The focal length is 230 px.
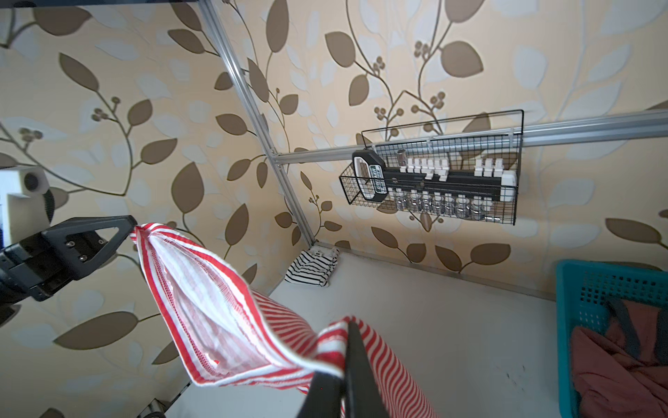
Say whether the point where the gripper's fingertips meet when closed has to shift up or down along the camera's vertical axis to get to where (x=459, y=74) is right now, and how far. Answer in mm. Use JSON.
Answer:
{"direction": "up", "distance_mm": 301}

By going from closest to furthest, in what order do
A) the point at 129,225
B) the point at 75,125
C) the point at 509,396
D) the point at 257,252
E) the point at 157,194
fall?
the point at 129,225 → the point at 509,396 → the point at 75,125 → the point at 157,194 → the point at 257,252

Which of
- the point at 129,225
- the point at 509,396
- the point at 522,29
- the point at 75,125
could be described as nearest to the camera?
the point at 129,225

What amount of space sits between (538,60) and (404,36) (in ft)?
0.831

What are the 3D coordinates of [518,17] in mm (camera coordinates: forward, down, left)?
(397, -297, -302)

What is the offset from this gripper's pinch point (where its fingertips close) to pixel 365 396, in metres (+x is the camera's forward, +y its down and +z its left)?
(-0.034, -0.004, -0.007)

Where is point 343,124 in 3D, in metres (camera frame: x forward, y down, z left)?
(0.718, -0.226, -0.006)

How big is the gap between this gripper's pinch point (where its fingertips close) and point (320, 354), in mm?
13

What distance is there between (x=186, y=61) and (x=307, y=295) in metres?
0.839

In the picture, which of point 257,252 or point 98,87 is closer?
point 98,87

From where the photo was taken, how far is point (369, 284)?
2.677 feet

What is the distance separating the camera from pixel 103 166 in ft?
2.002

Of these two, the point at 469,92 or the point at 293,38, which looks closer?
the point at 469,92

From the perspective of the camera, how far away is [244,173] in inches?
35.78

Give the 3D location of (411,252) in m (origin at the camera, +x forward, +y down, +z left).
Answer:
(0.831, 0.163, -0.247)

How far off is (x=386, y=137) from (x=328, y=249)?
1.864ft

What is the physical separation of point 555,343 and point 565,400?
0.623 feet

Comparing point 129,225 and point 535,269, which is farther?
point 535,269

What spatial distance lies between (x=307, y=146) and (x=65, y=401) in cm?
91.0

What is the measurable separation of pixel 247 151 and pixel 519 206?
0.893m

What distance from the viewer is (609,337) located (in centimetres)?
45.9

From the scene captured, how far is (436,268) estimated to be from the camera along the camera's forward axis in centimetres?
79.7

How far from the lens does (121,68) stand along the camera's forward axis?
0.627 metres

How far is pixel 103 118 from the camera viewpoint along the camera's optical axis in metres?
0.605

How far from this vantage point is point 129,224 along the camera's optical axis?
1.059ft

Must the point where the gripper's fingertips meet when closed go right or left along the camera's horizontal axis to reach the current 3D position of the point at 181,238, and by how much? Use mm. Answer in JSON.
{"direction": "left", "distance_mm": 122}

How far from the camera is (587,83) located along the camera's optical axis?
0.392m
